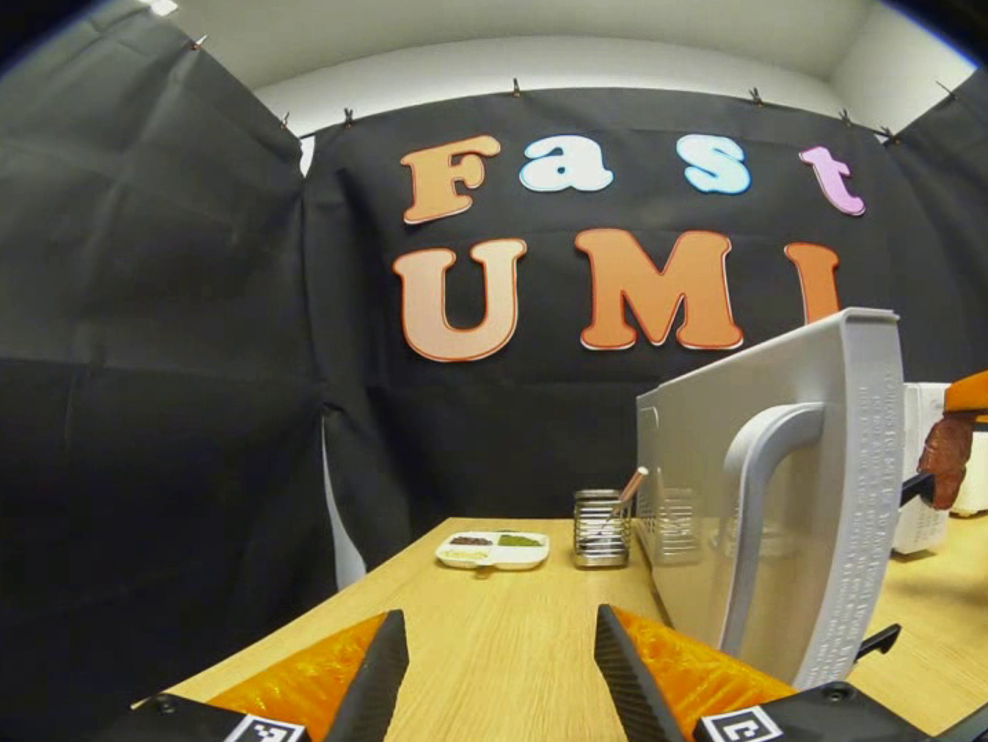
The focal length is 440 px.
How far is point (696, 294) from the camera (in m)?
0.852
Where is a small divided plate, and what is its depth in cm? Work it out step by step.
Pixel: (471, 550)
Endpoints: (438, 547), (549, 551)
Apparent size = √((549 - 438)² + (551 - 547)²) = 111 px
Real size ≈ 16.1 cm
Depth = focal length × real size / apparent size = 440 × 16.1 / 111 = 63.8 cm
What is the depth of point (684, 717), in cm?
7.1
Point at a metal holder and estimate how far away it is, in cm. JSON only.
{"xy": [601, 526], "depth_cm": 59.6}
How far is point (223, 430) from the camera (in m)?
0.717
